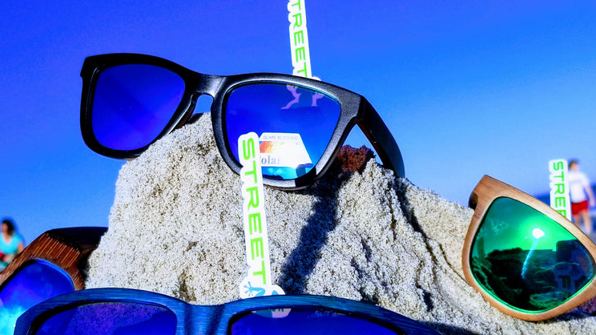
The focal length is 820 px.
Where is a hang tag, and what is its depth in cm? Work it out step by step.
Pixel: (254, 221)
Edge pixels: (247, 132), (259, 296)
Span in pixels = sqrt((259 - 247)**2 + (296 - 132)**2) = 164 px
Actual span ~ 5.7 cm
Distance = focal length * actual span / span in pixels = 820 * 5.7 / 164 = 28.5 cm
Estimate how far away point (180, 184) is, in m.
0.35
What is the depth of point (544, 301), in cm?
33.0
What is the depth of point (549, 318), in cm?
32.7
